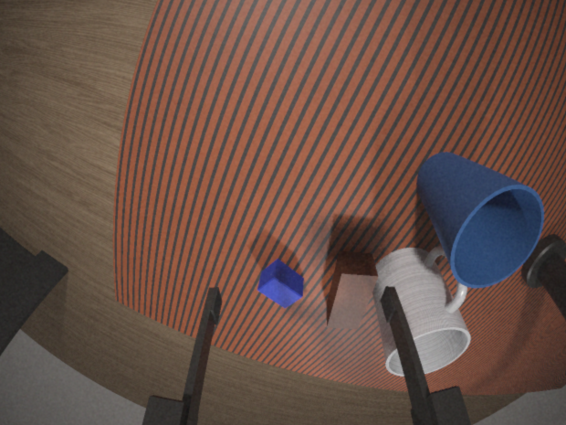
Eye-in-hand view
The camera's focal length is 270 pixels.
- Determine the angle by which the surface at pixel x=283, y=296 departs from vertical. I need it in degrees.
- 90 degrees.
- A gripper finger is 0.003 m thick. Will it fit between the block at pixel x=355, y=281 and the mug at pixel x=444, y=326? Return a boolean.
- True
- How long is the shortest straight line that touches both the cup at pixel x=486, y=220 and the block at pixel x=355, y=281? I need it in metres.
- 0.077 m.
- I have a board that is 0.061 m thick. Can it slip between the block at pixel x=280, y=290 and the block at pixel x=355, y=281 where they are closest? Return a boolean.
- False
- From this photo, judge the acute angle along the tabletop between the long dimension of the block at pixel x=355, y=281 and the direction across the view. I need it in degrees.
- 87 degrees.
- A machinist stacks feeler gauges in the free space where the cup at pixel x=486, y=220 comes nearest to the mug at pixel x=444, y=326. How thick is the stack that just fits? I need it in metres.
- 0.011 m.
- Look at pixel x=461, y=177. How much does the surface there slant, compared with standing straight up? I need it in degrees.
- 7 degrees.
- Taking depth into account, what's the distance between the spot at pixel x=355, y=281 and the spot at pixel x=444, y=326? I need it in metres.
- 0.102 m.
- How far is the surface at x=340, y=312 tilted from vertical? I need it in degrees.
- 90 degrees.
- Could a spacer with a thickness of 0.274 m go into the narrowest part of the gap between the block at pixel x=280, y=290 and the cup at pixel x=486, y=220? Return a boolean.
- False
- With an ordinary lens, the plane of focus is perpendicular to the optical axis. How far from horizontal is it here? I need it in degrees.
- 29 degrees.
